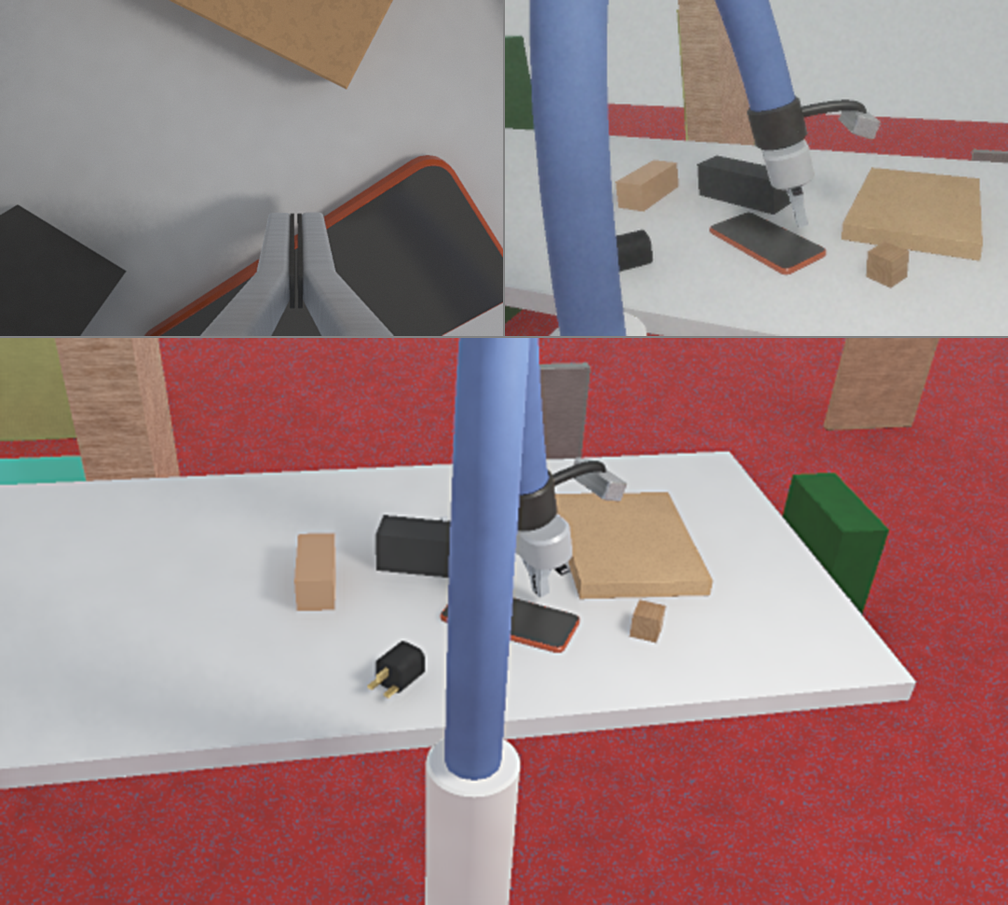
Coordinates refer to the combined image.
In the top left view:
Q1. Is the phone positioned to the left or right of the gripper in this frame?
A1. Right, no doubt.

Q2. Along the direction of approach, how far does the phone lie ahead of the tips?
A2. Something like 0.6 centimetres.

